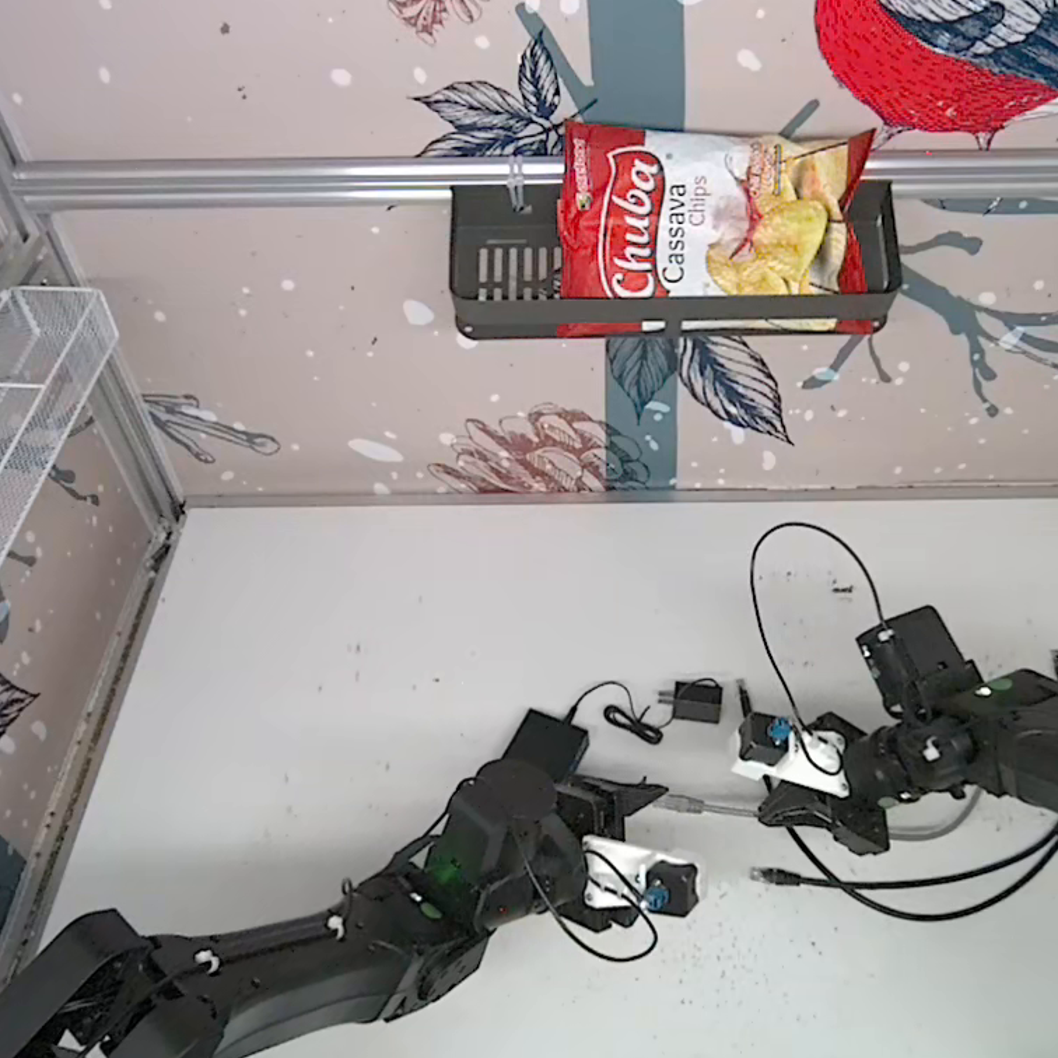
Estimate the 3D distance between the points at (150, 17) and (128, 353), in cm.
36.4
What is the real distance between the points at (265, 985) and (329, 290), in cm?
78.4
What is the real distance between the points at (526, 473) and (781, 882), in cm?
60.1
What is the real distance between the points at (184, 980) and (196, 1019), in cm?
3.0
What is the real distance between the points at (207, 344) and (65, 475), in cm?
20.8
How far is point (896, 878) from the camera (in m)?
0.916
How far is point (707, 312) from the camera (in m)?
0.929
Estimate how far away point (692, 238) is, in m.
0.909
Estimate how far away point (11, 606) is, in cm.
98.2
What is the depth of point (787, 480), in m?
1.280
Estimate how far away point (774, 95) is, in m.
0.942
